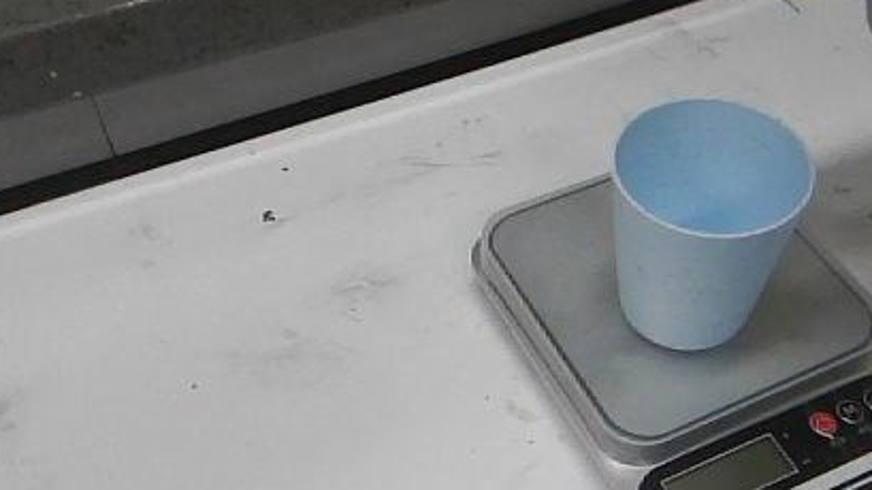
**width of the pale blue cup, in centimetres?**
About 6.7 cm.

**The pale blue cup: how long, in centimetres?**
About 9.8 cm.

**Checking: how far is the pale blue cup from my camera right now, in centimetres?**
About 43.0 cm.

